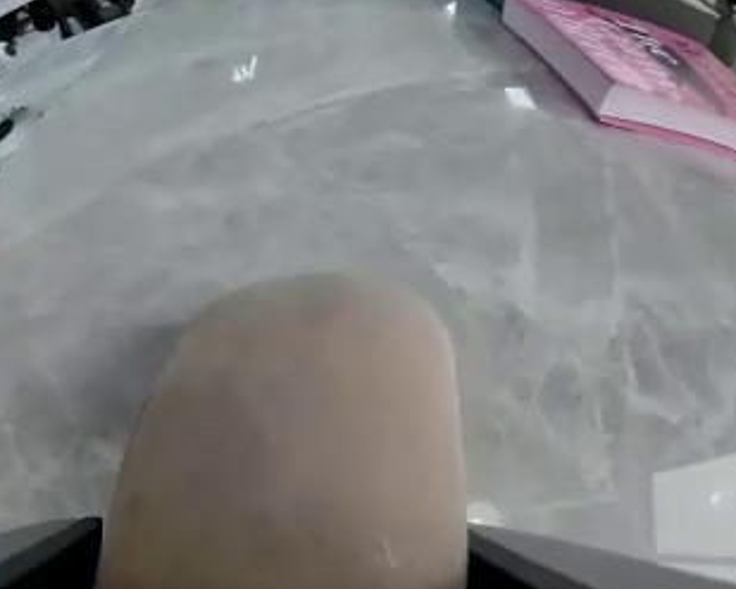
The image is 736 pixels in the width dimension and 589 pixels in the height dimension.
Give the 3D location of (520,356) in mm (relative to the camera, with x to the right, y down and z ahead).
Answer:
(57, 22, 134)

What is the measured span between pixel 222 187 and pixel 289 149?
1.63 inches

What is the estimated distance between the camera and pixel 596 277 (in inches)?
6.03

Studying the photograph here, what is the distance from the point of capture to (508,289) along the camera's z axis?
0.146 m

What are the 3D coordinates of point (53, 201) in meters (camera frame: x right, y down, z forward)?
(-0.183, -0.065, 0.163)

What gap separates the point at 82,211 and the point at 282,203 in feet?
0.381

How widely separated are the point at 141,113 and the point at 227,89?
0.205 ft

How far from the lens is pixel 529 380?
0.131 meters

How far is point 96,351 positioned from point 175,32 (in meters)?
0.340

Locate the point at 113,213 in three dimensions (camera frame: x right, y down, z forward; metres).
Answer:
(-0.130, -0.048, 0.157)

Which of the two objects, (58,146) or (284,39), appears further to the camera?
(284,39)

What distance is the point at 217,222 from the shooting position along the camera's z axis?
6.13 inches

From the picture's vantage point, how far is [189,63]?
0.807ft

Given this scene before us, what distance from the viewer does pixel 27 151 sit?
0.638ft

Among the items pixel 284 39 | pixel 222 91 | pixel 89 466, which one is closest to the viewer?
pixel 89 466

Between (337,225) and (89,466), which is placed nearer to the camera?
(89,466)

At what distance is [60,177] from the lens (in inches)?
6.88

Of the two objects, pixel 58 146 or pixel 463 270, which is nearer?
pixel 463 270

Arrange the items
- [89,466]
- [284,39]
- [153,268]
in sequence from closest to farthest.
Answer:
1. [89,466]
2. [153,268]
3. [284,39]

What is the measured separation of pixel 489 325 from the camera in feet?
0.455

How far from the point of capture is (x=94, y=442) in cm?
9.9

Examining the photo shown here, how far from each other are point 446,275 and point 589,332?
6.1cm

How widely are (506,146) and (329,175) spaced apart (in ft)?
0.313
